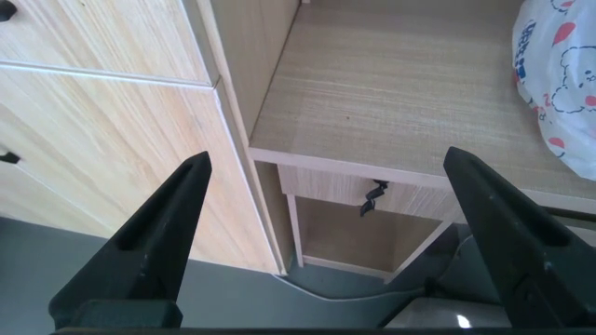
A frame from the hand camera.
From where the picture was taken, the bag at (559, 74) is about 12.7 inches away.
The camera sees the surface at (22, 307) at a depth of 39.4 inches.
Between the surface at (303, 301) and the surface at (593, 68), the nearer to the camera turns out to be the surface at (593, 68).
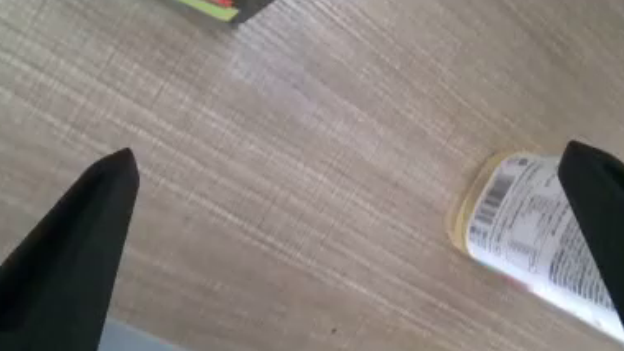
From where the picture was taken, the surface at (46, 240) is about 3.4 inches away.
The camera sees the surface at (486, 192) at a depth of 10.4 inches.
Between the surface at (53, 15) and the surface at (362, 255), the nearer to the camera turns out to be the surface at (53, 15).
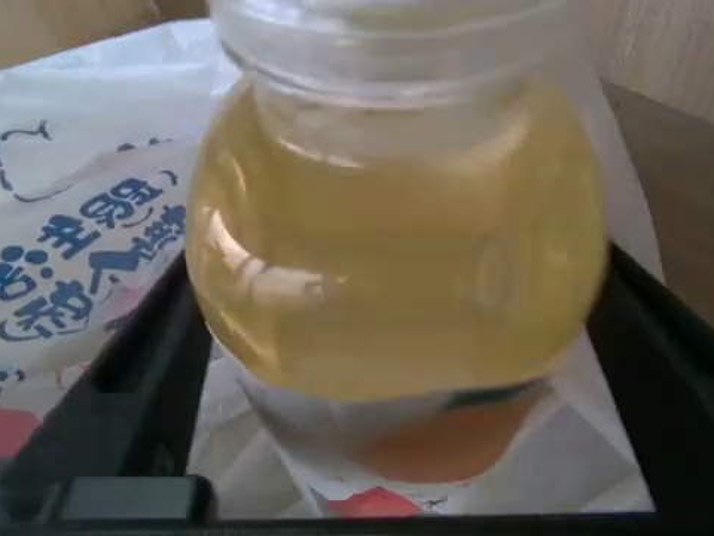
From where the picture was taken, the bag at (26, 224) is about 7.9 inches away.
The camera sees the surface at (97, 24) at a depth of 17.6 inches.
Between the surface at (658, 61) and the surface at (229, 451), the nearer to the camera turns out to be the surface at (229, 451).
